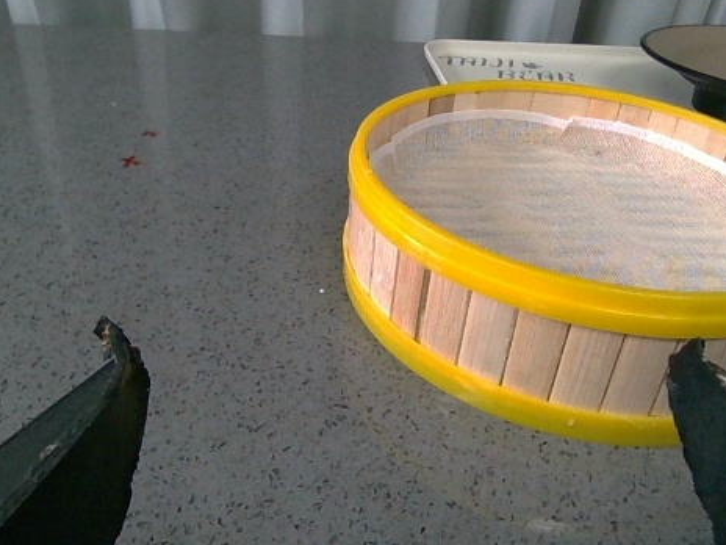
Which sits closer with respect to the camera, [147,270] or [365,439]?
[365,439]

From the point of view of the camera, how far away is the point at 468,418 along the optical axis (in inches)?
9.64

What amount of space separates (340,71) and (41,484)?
0.577m

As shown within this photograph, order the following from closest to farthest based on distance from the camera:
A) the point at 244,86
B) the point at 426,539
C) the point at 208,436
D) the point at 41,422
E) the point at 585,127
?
the point at 41,422, the point at 426,539, the point at 208,436, the point at 585,127, the point at 244,86

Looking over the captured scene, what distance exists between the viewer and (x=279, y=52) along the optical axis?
64.8cm

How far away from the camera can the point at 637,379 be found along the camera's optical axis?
0.726 ft

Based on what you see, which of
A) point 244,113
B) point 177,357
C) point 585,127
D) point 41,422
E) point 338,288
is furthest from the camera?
point 244,113

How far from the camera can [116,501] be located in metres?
0.089

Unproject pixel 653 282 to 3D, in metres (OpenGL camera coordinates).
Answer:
(0.128, -0.004, -0.279)

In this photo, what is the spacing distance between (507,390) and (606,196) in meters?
0.159

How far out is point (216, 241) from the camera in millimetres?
337

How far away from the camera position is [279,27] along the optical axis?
0.695 m

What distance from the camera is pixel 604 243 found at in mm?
305

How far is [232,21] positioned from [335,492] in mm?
625

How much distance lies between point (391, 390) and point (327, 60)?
0.468 m

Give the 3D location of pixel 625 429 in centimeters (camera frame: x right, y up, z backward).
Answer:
(9.6, -5.7, -23.3)

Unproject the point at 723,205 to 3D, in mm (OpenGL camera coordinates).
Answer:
(194, 36, -336)

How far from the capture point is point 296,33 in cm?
69.4

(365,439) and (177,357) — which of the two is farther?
(177,357)

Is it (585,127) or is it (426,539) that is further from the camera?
(585,127)

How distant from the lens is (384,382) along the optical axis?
0.846 feet

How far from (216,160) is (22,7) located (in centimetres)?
42.6
